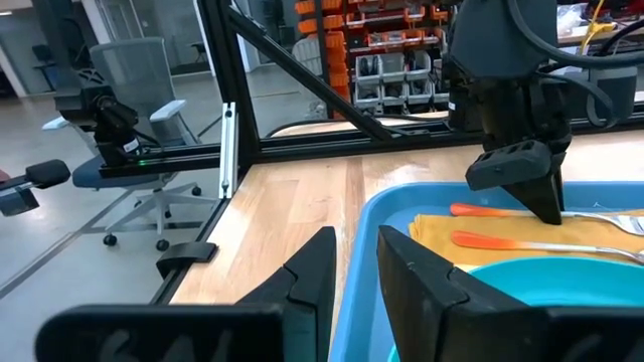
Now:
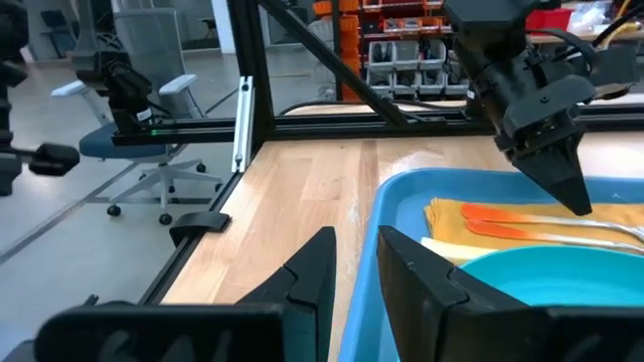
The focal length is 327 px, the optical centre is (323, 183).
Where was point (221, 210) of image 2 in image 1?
[208, 240]
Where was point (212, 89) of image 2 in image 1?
[204, 112]
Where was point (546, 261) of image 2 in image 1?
[530, 274]
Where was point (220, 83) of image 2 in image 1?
[212, 105]
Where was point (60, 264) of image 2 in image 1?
[57, 299]
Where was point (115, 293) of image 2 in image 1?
hidden
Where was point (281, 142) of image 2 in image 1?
[268, 164]
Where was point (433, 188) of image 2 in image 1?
[418, 203]
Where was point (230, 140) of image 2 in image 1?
[217, 166]
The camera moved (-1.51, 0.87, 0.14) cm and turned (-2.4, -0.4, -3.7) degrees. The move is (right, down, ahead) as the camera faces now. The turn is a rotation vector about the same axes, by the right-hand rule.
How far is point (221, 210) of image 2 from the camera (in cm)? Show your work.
In image 1: (208, 240)
Lens distortion: small
Corrected for the turn = (208, 240) rotated by (2.4, 0.4, 3.7) degrees = (208, 218)
Disparity in x = 208 − 221 = -13 px
Pixels from centre = 208 − 323 = -115 px
Depth = (focal length × move right − pixels from centre × move ahead) ÷ disparity = (327 × (-1.51) − (-115) × 0.14) ÷ (-13) = (-493.77 − (-16.1)) ÷ (-13) = -477.67 ÷ (-13) = 36.7 cm
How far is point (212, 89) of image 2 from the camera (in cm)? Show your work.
In image 1: (204, 112)
Lens distortion: small
Corrected for the turn = (204, 112) rotated by (2.4, 0.4, 3.7) degrees = (211, 90)
Disparity in x = 211 − 212 = -1 px, too small to triangulate
Depth by eye ≈ 382.9 cm
